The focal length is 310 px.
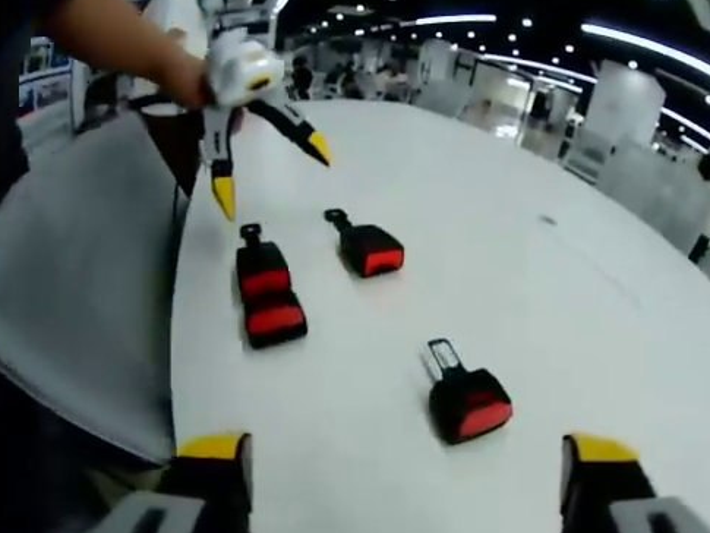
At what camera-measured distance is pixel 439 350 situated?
24.9cm

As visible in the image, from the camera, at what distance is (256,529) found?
0.130 meters

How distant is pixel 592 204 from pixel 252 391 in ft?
3.077

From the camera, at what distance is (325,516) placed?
5.59 inches

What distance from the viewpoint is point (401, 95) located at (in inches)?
188.83

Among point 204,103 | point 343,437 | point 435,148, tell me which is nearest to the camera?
point 343,437

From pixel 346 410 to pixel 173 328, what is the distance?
181 mm

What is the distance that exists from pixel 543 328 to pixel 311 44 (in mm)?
5981

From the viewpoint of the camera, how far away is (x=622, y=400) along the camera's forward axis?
0.200 meters

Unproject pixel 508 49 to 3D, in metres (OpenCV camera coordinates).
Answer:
(2.666, -4.229, 4.222)

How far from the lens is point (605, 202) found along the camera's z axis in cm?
74.5

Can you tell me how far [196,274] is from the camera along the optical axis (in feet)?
1.047

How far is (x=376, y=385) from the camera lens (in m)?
0.224

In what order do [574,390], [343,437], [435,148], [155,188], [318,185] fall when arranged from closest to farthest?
[343,437], [574,390], [155,188], [318,185], [435,148]

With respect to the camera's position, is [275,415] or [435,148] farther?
[435,148]

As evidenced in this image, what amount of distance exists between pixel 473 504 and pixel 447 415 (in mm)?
68

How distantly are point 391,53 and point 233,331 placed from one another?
19.219 feet

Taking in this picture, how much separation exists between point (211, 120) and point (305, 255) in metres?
0.194

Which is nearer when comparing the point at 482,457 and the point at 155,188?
the point at 482,457

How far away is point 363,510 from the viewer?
14.6 centimetres

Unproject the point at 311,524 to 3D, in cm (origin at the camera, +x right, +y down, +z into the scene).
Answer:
(-3.2, 15.2, 13.6)

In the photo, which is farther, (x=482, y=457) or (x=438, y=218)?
(x=438, y=218)

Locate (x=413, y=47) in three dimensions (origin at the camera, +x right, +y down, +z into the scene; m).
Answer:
(0.895, -3.996, 4.494)
